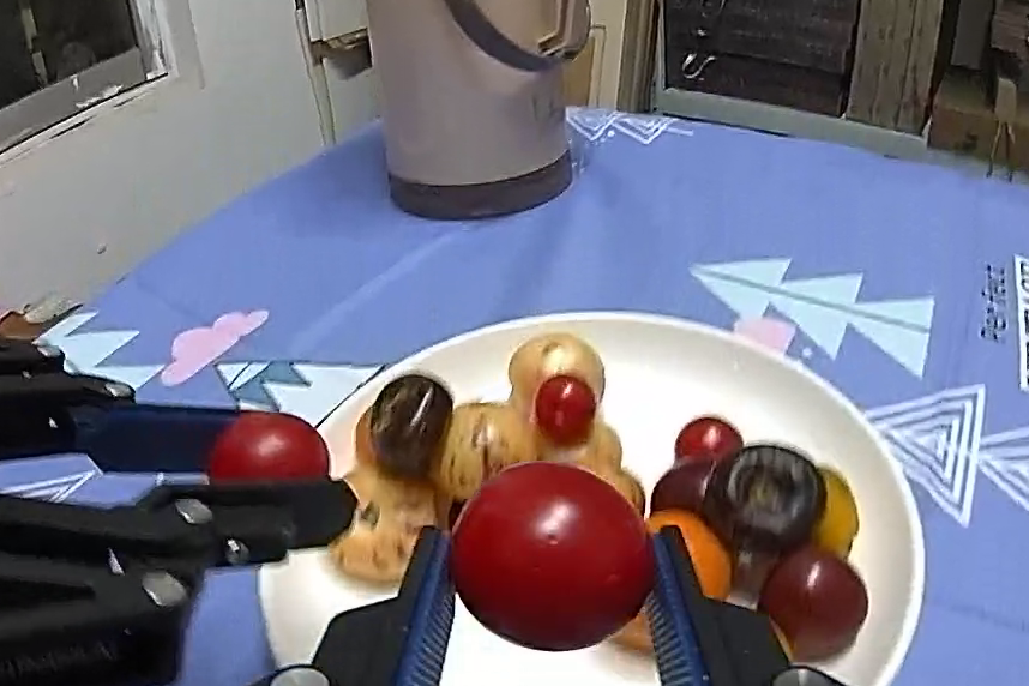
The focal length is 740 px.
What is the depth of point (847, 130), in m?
1.317
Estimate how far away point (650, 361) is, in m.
0.367
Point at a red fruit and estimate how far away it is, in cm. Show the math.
Location: (547, 543)
Endpoints: (480, 488), (619, 627)
Apparent size = sqrt((619 - 480)^2 + (627 - 488)^2) = 197 px
True size ≈ 3.1 cm
Distance from the camera = focal length * true size / apparent size = 740 * 3.1 / 197 = 11.6 cm
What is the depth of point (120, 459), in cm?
15.7
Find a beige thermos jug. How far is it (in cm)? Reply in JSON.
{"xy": [481, 24], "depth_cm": 45.8}
